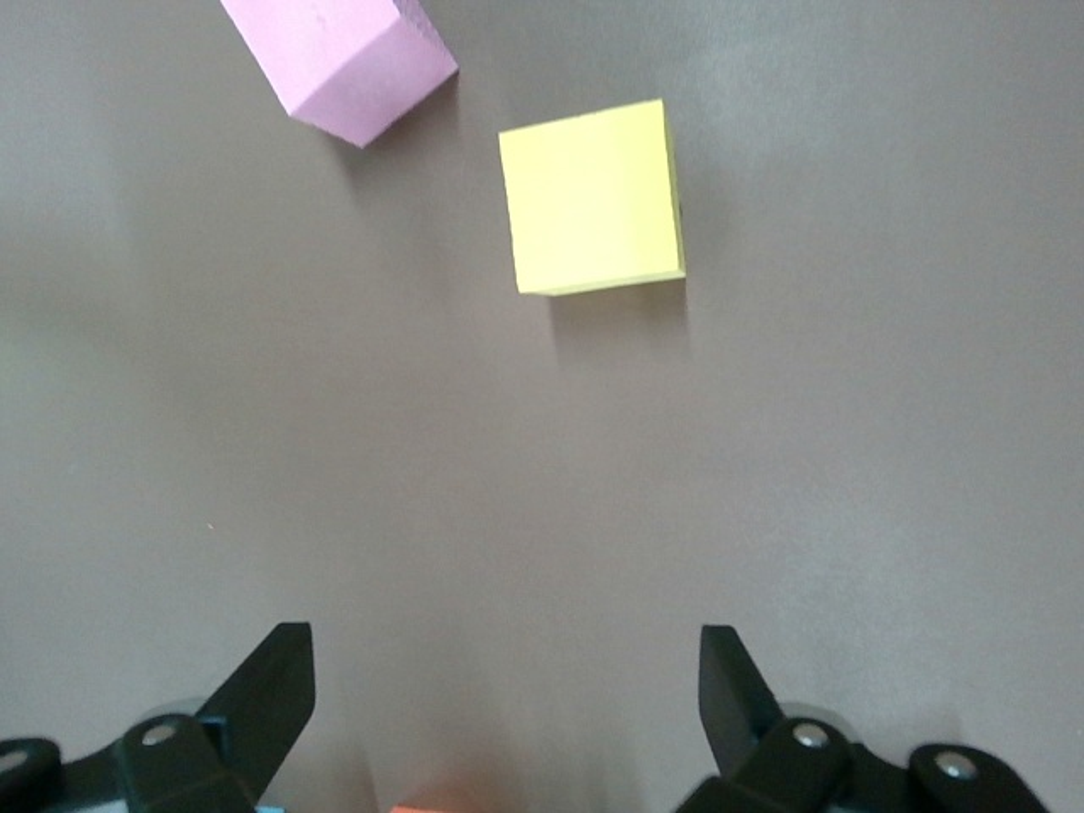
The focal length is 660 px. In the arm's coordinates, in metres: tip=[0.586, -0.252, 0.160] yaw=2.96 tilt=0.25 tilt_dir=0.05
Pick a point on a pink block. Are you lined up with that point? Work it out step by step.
Pink block: at (348, 63)
Where the gripper would land: (609, 491)
Error right in the image ≈ -0.094 m
Error up in the image ≈ 0.187 m
Image right, in the arm's axes = (cos(yaw), sin(yaw)) = (cos(2.96), sin(2.96)) = (-0.984, 0.181)
Image up, in the arm's axes = (-sin(yaw), cos(yaw)) = (-0.181, -0.984)
Move = error right × image right + error up × image up = -0.094 × (-0.984, 0.181) + 0.187 × (-0.181, -0.984) = (0.059, -0.201) m
Goal = tip + move = (0.586, -0.252) + (0.059, -0.201) = (0.645, -0.453) m
Length of the move = √(0.059² + (-0.201)²) = 0.209 m
Lined up (within 0.02 m)? 0.209 ≥ 0.02, so no
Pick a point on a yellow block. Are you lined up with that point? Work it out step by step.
Yellow block: at (588, 178)
Where the gripper would land: (609, 491)
Error right in the image ≈ 0.003 m
Error up in the image ≈ 0.136 m
Image right, in the arm's axes = (cos(yaw), sin(yaw)) = (cos(2.96), sin(2.96)) = (-0.984, 0.181)
Image up, in the arm's axes = (-sin(yaw), cos(yaw)) = (-0.181, -0.984)
Move = error right × image right + error up × image up = 0.003 × (-0.984, 0.181) + 0.136 × (-0.181, -0.984) = (-0.028, -0.133) m
Goal = tip + move = (0.586, -0.252) + (-0.028, -0.133) = (0.558, -0.385) m
Length of the move = √((-0.028)² + (-0.133)²) = 0.136 m
Lined up (within 0.02 m)? 0.136 ≥ 0.02, so no
